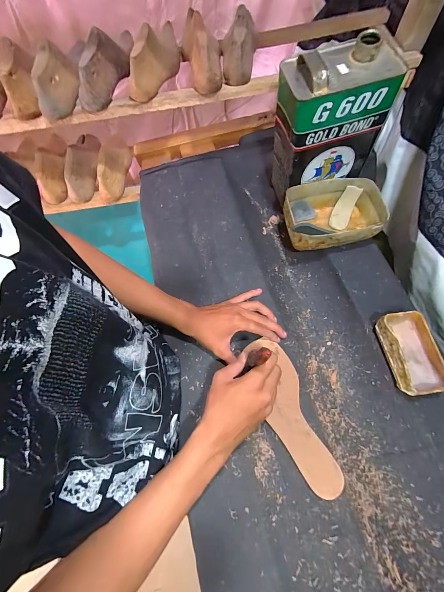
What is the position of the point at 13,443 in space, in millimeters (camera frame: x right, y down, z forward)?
(-137, 97, 175)

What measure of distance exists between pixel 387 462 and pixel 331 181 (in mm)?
506

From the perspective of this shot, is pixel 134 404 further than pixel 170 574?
No

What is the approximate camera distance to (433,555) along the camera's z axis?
0.37 meters

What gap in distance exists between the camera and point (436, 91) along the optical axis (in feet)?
1.82

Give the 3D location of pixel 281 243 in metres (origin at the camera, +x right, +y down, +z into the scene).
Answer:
(0.134, -0.119, 0.604)

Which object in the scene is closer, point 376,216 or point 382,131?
point 376,216

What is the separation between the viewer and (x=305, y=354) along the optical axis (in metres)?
0.48

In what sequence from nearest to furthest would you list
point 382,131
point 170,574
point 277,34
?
point 277,34 → point 382,131 → point 170,574

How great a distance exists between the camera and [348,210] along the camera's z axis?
563 millimetres

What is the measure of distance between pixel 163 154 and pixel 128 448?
68.6cm

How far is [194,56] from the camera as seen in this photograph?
1.636 feet

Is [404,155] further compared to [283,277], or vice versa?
[404,155]

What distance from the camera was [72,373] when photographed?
239mm

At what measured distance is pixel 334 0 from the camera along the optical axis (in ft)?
2.16

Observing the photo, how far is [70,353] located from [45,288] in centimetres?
6.3

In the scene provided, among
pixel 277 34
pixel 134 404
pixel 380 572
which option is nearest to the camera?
pixel 134 404

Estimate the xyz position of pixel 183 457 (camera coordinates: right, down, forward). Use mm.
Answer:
(-47, 198, 327)

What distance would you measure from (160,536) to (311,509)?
8.54 inches

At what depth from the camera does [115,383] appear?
284 millimetres

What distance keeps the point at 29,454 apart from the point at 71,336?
0.09m

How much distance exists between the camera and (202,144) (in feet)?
2.33

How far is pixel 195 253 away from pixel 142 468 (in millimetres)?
392
